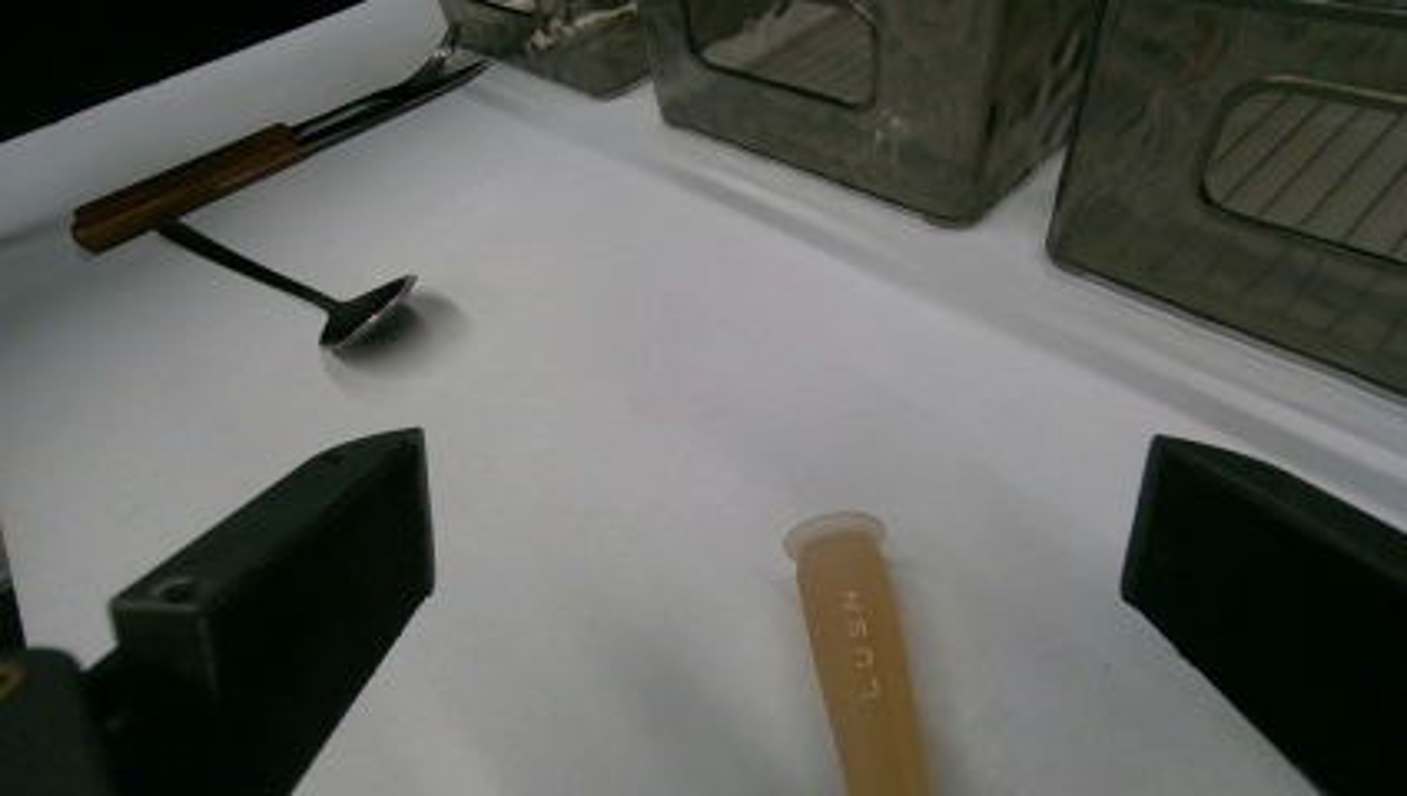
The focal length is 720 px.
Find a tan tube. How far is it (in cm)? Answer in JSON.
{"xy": [864, 651], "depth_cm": 12.8}
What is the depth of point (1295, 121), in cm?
23.0
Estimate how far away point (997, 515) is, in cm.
15.8
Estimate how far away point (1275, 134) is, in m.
0.227
